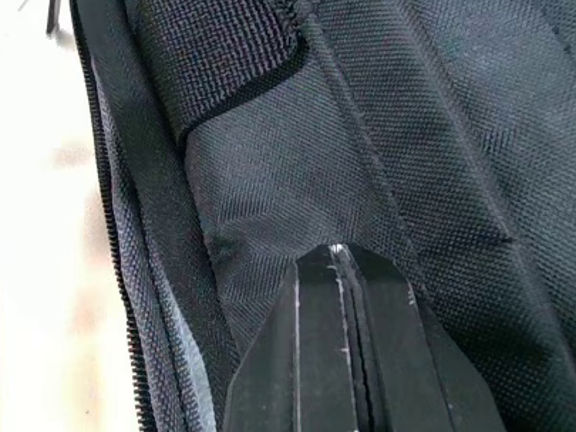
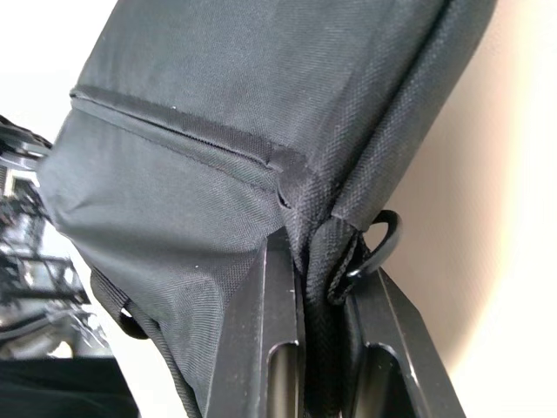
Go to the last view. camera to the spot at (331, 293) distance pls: 0.068 metres
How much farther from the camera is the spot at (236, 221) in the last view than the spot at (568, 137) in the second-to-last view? 0.022 metres
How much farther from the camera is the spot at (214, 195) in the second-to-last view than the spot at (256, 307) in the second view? 0.061 metres
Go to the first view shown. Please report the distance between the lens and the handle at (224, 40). 0.127 metres
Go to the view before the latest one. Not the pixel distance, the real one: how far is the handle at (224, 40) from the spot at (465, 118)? 0.060 metres
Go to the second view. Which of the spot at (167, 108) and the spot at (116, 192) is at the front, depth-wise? The spot at (167, 108)
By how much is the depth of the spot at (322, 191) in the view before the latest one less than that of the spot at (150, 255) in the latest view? 0.037 metres
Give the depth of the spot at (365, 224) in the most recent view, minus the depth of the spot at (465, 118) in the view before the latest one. -0.023 metres
